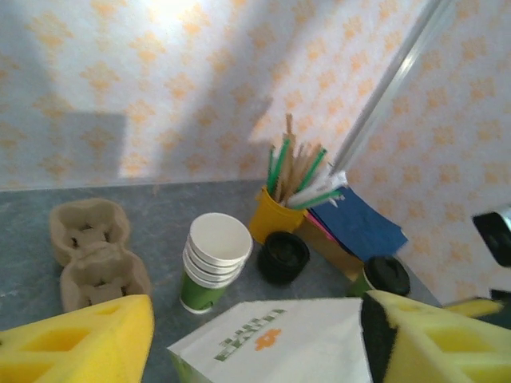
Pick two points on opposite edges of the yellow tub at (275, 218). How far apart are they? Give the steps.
Actual size ≈ 8.8 cm
Opposite edges: (255, 212), (292, 232)
Size in pixels = sqrt((292 - 255)^2 + (232 - 212)^2) = 42 px
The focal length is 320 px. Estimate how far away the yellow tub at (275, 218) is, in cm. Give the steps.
Depth = focal length * actual size / size in pixels = 320 * 8.8 / 42 = 67.0 cm
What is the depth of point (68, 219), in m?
0.486
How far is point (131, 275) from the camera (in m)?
0.449
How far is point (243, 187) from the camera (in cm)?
80.7
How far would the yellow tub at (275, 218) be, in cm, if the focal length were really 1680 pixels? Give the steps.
Depth = focal length * actual size / size in pixels = 1680 * 8.8 / 42 = 352.0 cm
